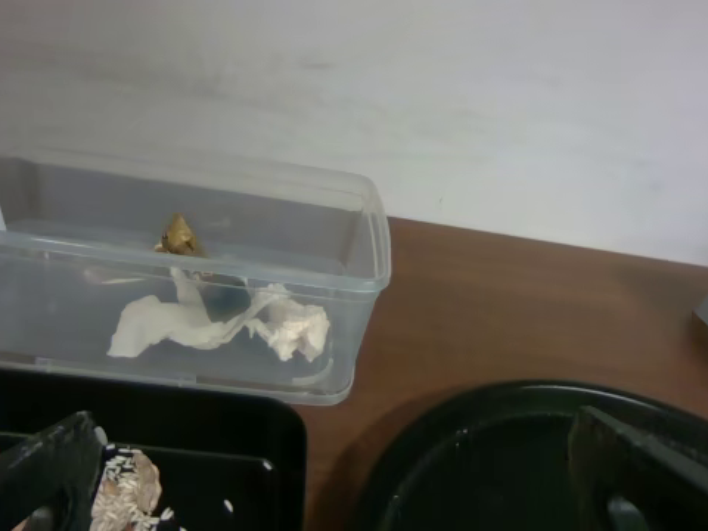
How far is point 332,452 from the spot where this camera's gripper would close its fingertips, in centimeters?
21.9

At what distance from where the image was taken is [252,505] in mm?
255

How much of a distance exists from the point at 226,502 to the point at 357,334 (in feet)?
0.399

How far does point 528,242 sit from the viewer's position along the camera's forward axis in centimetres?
64.4

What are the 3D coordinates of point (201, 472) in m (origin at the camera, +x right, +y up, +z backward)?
(-0.086, -0.117, -0.266)

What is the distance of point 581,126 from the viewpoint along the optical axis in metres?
0.584

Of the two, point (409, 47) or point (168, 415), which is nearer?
point (168, 415)

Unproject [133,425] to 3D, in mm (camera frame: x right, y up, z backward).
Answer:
(-126, -91, -268)

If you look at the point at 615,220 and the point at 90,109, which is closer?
the point at 90,109

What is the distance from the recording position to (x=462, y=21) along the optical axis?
0.529 m

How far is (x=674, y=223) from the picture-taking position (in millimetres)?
647

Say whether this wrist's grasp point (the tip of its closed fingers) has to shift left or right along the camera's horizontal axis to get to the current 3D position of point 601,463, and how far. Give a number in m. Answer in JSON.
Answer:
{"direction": "right", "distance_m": 0.048}

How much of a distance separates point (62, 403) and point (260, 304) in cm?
12.2

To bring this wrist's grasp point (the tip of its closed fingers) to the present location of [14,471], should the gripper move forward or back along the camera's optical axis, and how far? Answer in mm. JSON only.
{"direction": "back", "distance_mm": 27}

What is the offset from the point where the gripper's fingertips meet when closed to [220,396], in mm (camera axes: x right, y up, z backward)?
(-71, -39, -170)

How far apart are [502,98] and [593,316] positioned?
10.57 inches

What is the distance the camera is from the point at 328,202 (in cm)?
45.2

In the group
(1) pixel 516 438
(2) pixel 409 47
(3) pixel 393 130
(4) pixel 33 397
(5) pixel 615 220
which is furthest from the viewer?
(5) pixel 615 220

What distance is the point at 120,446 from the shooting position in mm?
269

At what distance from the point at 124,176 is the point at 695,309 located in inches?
24.82

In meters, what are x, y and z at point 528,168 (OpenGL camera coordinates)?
(0.220, 0.122, -0.609)

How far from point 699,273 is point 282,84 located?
0.603 m

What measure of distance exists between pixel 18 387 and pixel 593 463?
0.284 metres

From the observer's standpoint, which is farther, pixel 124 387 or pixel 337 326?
pixel 337 326

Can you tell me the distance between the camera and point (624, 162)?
0.606m

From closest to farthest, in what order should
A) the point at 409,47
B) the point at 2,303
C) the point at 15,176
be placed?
the point at 2,303, the point at 15,176, the point at 409,47

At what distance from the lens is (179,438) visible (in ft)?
0.895
